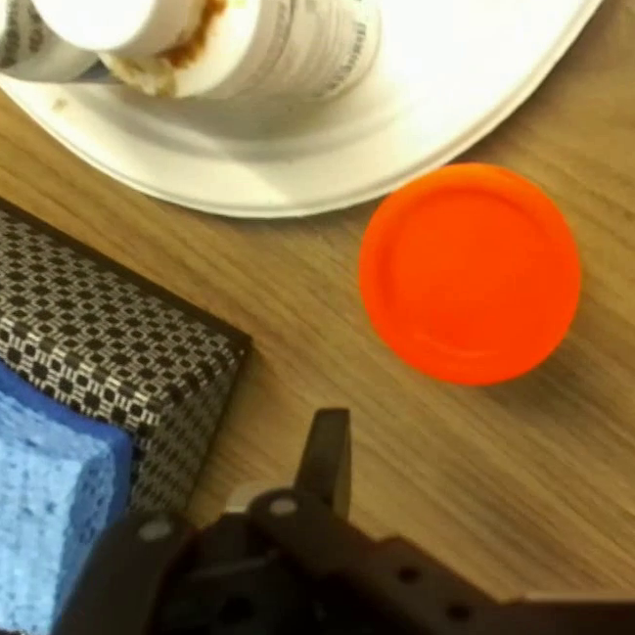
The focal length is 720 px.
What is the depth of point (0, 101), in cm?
24.6
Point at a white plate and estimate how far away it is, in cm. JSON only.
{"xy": [230, 158], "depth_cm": 21.1}
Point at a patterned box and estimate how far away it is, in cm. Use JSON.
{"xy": [113, 344], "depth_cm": 20.5}
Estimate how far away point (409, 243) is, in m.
0.167
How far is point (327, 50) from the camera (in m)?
0.173
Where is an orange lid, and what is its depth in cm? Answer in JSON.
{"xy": [469, 261], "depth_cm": 16.7}
